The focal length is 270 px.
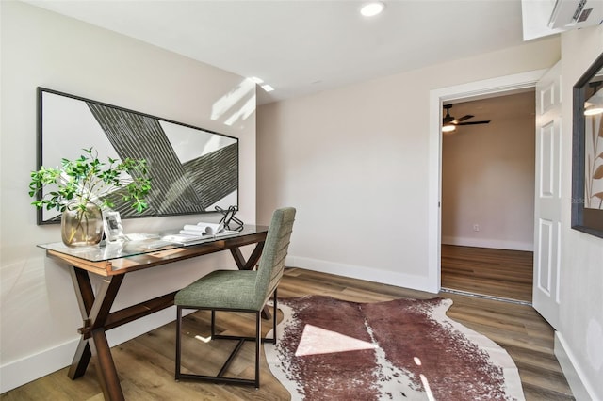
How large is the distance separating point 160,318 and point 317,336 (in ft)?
4.28

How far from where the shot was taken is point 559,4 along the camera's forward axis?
1.19 m

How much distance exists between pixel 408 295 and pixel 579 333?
1475mm

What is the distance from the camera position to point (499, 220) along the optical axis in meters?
5.19

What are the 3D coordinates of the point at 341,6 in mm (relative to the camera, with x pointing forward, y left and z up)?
(1834, -270, 1312)

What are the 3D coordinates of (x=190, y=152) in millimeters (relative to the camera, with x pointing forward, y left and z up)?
(2414, 983, 431)

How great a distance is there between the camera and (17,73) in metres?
1.57

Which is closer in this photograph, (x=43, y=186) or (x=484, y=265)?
(x=43, y=186)

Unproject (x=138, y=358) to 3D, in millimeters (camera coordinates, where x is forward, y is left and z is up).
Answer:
(1797, 1080, -1043)

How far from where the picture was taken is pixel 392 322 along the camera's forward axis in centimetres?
223

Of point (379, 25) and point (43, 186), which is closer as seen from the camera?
point (43, 186)

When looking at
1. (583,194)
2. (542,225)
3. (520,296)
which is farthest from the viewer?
(520,296)

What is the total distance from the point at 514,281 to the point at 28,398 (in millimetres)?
4394

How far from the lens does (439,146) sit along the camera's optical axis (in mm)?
2850

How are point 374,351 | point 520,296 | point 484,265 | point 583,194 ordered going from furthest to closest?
point 484,265 > point 520,296 > point 374,351 > point 583,194

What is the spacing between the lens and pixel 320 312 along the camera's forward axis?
2432 mm

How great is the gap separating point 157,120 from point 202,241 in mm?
1121

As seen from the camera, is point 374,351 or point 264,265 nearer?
point 264,265

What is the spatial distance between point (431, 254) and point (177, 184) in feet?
8.53

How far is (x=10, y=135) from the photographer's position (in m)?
1.55

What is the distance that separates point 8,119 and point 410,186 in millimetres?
3240

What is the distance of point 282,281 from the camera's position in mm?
3295

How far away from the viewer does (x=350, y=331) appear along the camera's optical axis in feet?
6.84
